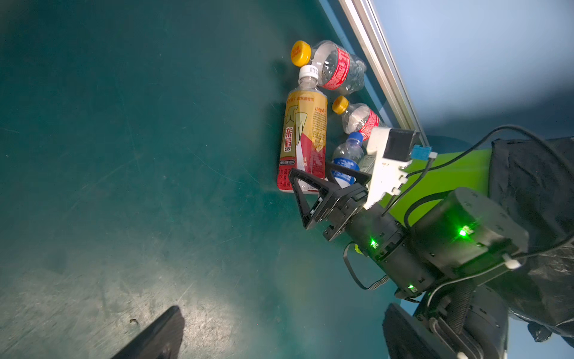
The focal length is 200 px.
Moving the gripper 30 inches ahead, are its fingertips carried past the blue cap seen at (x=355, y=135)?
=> yes
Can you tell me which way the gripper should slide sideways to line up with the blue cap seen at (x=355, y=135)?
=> right
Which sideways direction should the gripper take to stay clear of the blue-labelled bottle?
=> left
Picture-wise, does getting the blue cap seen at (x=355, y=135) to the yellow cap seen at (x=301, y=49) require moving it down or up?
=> up
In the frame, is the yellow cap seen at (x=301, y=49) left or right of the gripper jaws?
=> right
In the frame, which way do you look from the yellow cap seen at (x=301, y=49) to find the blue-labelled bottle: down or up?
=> down
